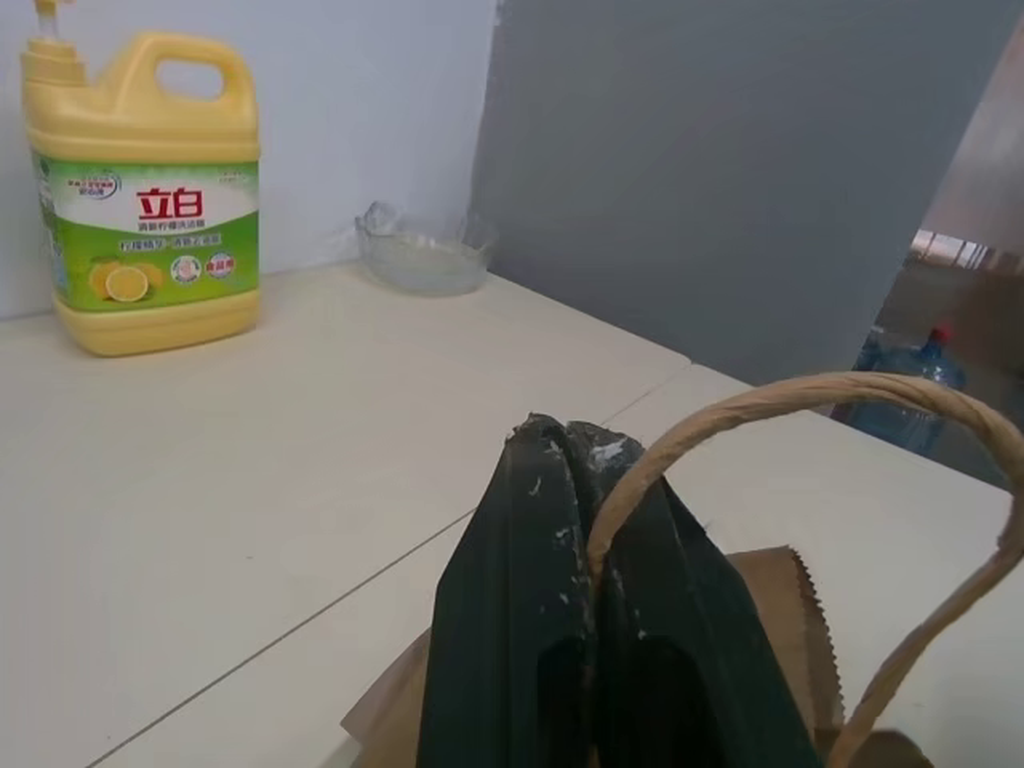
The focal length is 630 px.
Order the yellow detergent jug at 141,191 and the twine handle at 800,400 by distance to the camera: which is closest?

the twine handle

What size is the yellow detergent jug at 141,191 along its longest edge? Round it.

22 cm

